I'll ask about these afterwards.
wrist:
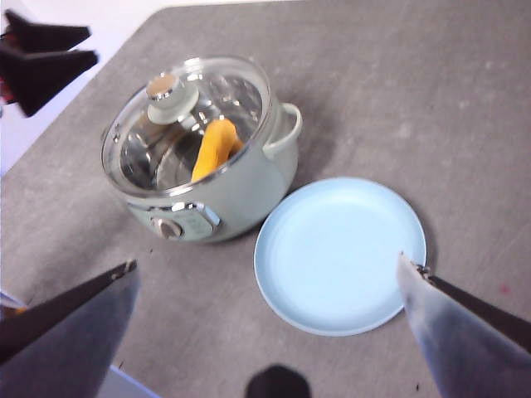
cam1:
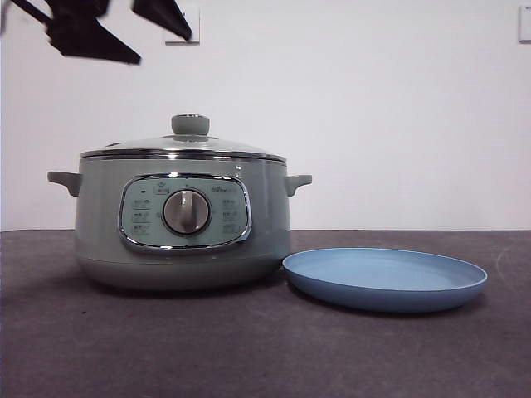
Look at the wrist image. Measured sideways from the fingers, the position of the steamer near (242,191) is 3.5 cm left.
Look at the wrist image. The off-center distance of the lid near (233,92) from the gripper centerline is 5.4 cm left.
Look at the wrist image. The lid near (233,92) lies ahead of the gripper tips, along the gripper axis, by 43.9 cm.
